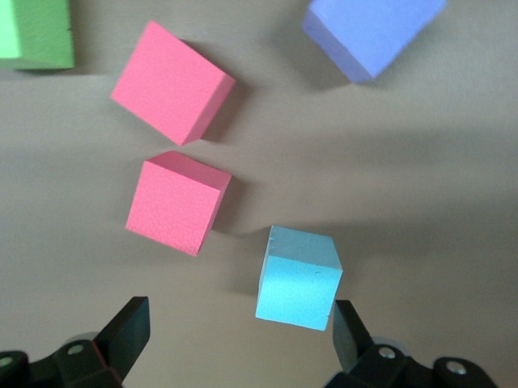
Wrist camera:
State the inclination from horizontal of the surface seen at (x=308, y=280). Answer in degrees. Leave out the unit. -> 2
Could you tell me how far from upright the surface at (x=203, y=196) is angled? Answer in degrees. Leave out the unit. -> 88
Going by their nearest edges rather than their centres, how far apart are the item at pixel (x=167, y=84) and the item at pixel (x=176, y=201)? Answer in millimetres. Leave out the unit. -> 19
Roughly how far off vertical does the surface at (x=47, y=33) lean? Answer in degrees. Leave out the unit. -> 0
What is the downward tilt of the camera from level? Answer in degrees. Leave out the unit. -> 74
